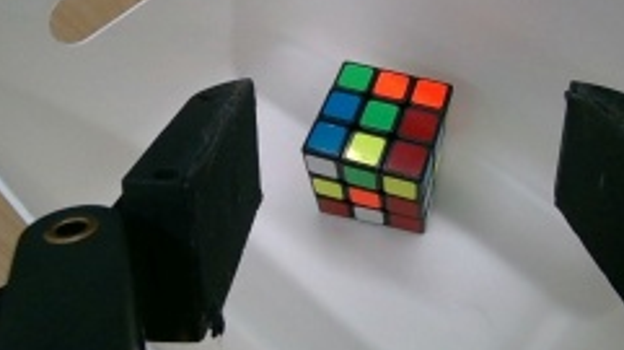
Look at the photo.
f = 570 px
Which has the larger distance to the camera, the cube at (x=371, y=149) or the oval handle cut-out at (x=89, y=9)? The oval handle cut-out
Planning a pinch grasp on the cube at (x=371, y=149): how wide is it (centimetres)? 5.8 cm
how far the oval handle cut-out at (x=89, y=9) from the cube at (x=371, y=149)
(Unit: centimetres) 26.4 cm
